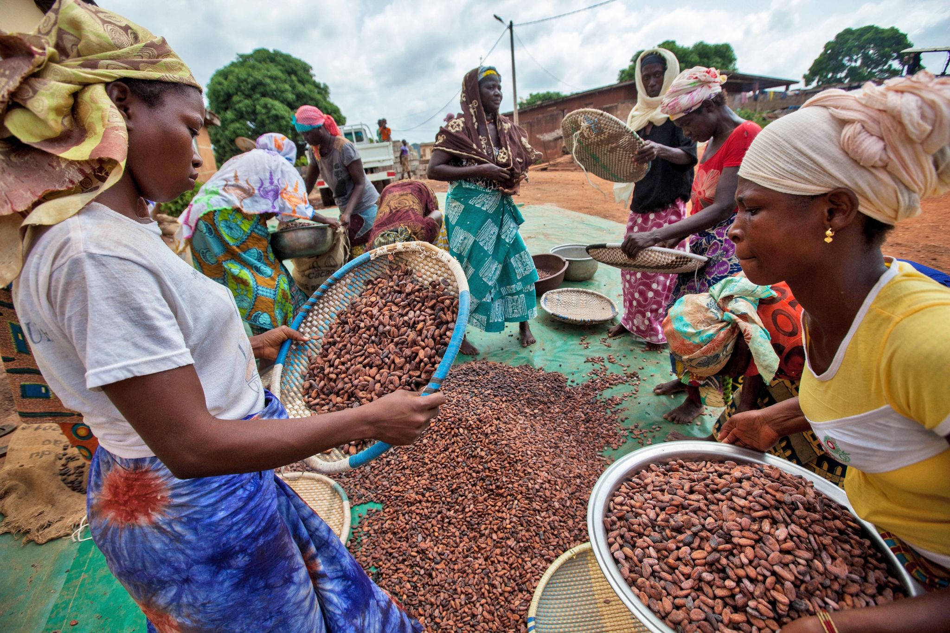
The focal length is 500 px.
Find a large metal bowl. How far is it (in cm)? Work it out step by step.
Location: (302, 241)
Edges: (271, 246), (332, 236)
Span in pixels = sqrt((332 - 271)**2 + (246 - 236)**2) = 62 px
True span ~ 35.9 cm
Distance = focal length * true span / span in pixels = 500 * 35.9 / 62 = 289.5 cm
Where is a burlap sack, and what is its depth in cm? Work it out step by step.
Location: (321, 264)
Edges: (298, 287), (349, 237)
Span in pixels = sqrt((349 - 298)**2 + (287 - 237)**2) = 71 px
True span ~ 47.4 cm
Distance = focal length * true span / span in pixels = 500 * 47.4 / 71 = 333.8 cm
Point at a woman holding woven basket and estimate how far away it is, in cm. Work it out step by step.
Location: (709, 183)
Edges: (683, 388), (715, 69)
Span in pixels = sqrt((715 - 683)**2 + (388 - 69)**2) = 321 px
True span ~ 147.5 cm
Distance = focal length * true span / span in pixels = 500 * 147.5 / 321 = 229.8 cm
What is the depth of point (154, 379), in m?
1.004
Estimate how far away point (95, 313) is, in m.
0.976
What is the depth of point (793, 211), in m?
1.221
